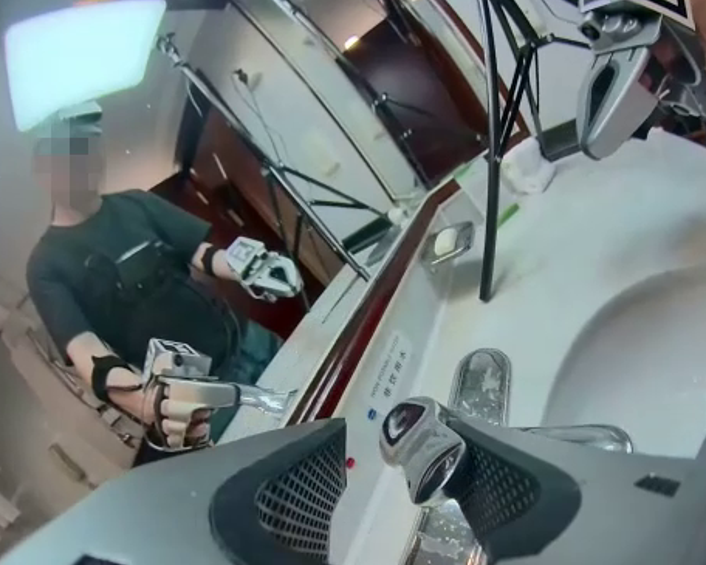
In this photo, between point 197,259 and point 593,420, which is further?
point 197,259

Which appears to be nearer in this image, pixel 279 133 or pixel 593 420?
pixel 593 420

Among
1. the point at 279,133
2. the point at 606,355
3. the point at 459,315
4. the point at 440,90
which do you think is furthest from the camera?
the point at 279,133

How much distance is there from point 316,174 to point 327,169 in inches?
1.99

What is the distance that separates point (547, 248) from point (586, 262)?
3.02 inches

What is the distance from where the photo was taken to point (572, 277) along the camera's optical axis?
222 millimetres

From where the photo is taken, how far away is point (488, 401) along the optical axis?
0.622 feet

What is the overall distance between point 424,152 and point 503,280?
0.550 meters

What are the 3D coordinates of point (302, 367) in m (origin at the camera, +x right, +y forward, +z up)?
(-0.131, 0.568, -0.212)

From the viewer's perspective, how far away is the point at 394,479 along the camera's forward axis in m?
0.193

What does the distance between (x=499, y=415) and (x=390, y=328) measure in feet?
0.503

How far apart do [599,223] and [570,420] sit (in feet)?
1.025

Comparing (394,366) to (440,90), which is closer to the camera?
(394,366)

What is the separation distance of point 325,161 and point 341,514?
3.064 feet

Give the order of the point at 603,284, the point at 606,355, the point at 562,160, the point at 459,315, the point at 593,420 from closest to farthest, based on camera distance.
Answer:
the point at 593,420 → the point at 606,355 → the point at 603,284 → the point at 459,315 → the point at 562,160

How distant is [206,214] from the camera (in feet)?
4.996

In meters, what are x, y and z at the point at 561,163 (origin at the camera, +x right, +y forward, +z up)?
(0.541, 0.445, 0.341)

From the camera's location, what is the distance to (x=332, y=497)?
80 millimetres

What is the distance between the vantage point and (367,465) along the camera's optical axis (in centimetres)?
19.6

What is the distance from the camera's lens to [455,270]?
0.419m

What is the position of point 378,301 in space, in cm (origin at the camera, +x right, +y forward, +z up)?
(2.9, 27.1, -2.2)

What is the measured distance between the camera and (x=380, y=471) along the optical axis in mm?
201

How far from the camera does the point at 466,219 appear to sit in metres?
0.459
